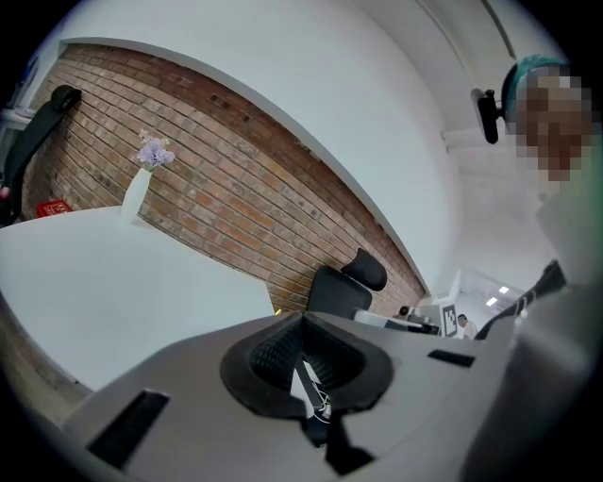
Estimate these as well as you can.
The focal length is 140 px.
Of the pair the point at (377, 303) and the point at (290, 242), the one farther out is the point at (377, 303).
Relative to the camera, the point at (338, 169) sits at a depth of 64.7cm.
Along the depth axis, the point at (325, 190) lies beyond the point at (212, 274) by 23.3cm.
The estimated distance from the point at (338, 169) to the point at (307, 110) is 30.3cm.
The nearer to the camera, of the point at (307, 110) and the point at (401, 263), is the point at (307, 110).
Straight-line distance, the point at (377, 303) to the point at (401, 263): 47.2cm.
